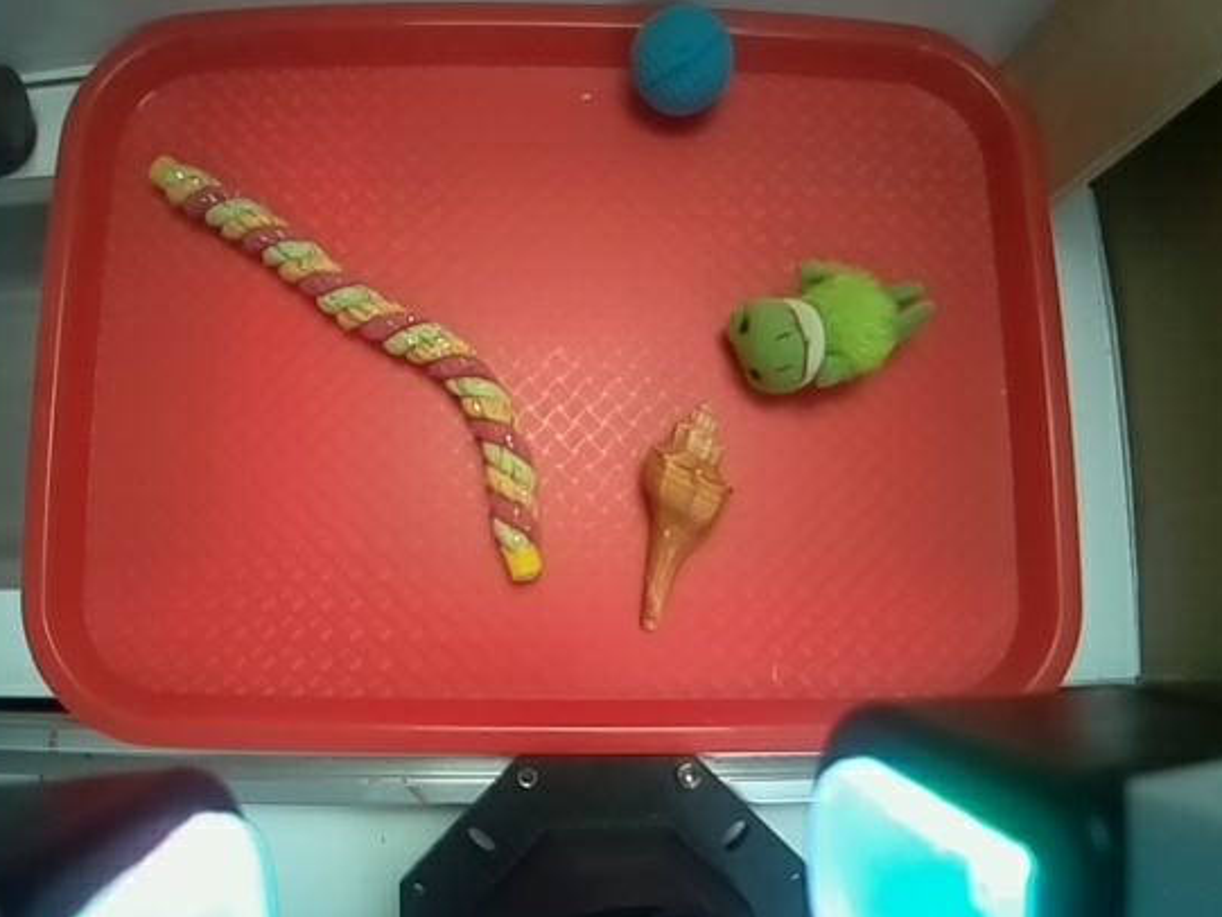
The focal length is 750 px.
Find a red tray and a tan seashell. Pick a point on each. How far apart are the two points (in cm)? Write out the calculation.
Red tray: at (317, 633), depth ≈ 28.7 cm
Tan seashell: at (681, 509), depth ≈ 28.1 cm
Gap in the image plane ≈ 14.7 cm
Depth gap = 28.7 − 28.1 = 0.6 cm
Total distance = √(gap in the image plane² + depth gap²) = √(14.7² + 0.6²) = 14.7 cm
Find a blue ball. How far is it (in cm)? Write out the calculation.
Location: (681, 57)
Edges: (631, 62), (735, 62)
Size in pixels = 735 − 631 = 104 px
Actual size ≈ 4.0 cm
Distance from the camera = focal length × actual size / size in pixels = 750 × 4.0 / 104 = 28.8 cm
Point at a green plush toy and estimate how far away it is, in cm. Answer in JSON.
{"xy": [823, 330], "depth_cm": 25.9}
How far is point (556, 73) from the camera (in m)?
0.306
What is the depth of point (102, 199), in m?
0.293
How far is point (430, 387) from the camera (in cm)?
29.4
